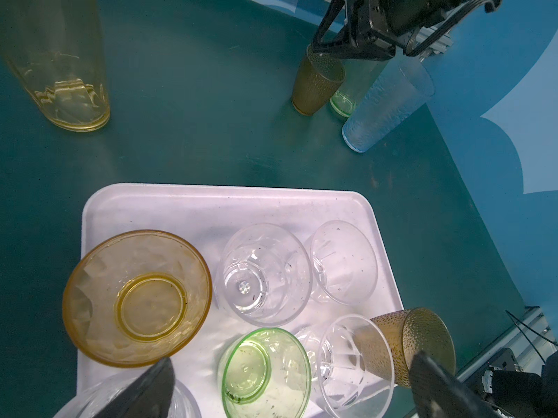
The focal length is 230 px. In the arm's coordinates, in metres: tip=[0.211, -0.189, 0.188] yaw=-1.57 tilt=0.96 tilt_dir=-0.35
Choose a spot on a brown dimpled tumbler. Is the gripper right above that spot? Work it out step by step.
Brown dimpled tumbler: pixel (320, 76)
Going straight down, the gripper lands at: (214, 352)
Error right in the image ≈ 0.099 m
Error up in the image ≈ 0.344 m
Image right, in the arm's axes = (cos(yaw), sin(yaw)) = (cos(-1.57), sin(-1.57)) = (0.001, -1.000)
Image up, in the arm's axes = (-sin(yaw), cos(yaw)) = (1.000, 0.001)
Move = error right × image right + error up × image up = 0.099 × (0.001, -1.000) + 0.344 × (1.000, 0.001) = (0.344, -0.099) m
New position = tip + move = (0.211, -0.189) + (0.344, -0.099) = (0.555, -0.288) m
Distance to move = √(0.344² + (-0.099)²) = 0.358 m
Lined up (within 0.02 m)? 0.358 ≥ 0.02, so no
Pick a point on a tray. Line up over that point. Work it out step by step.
Tray: pixel (204, 214)
Going straight down, the gripper lands at: (214, 352)
Error right in the image ≈ -0.028 m
Error up in the image ≈ 0.134 m
Image right, in the arm's axes = (cos(yaw), sin(yaw)) = (cos(-1.57), sin(-1.57)) = (0.001, -1.000)
Image up, in the arm's axes = (-sin(yaw), cos(yaw)) = (1.000, 0.001)
Move = error right × image right + error up × image up = -0.028 × (0.001, -1.000) + 0.134 × (1.000, 0.001) = (0.134, 0.028) m
New position = tip + move = (0.211, -0.189) + (0.134, 0.028) = (0.345, -0.161) m
Distance to move = √(0.134² + 0.028²) = 0.137 m
Already lined up (within 0.02 m)? 0.137 ≥ 0.02, so no
